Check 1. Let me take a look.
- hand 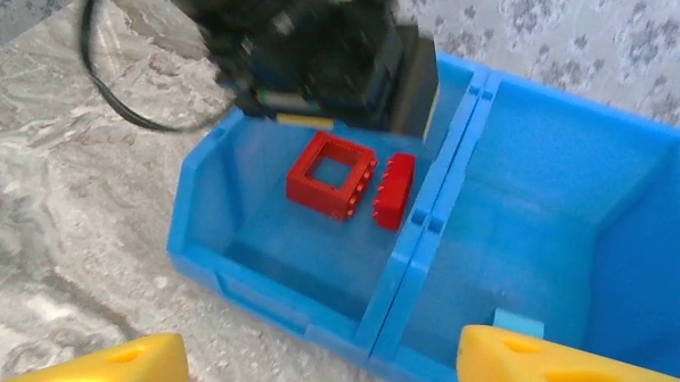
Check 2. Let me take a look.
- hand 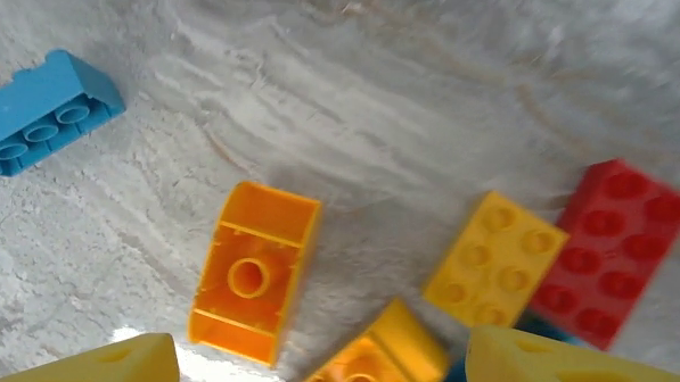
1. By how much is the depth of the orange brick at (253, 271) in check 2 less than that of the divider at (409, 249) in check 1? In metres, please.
0.095 m
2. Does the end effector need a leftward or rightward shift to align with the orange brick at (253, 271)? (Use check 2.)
Left
